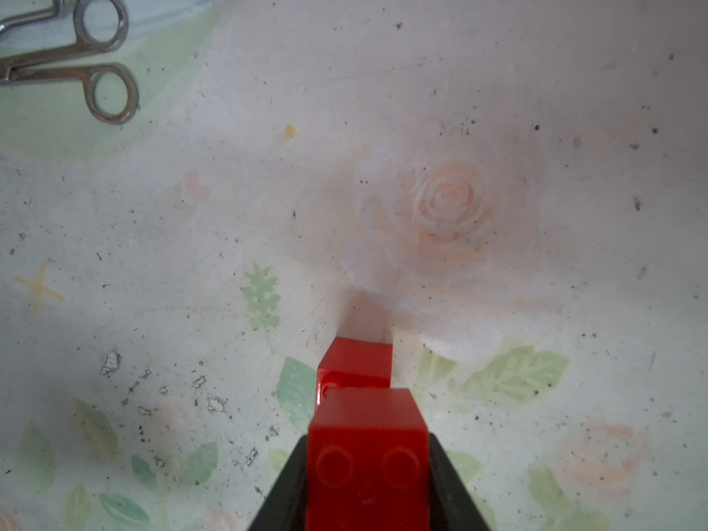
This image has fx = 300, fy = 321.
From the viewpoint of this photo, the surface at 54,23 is 17.2cm away.
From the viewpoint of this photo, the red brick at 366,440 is 7.5cm away.
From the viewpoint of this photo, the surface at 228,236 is 17.0cm away.
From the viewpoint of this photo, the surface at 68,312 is 18.9cm away.
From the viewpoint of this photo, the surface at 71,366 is 19.3cm away.
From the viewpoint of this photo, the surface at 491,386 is 15.5cm away.
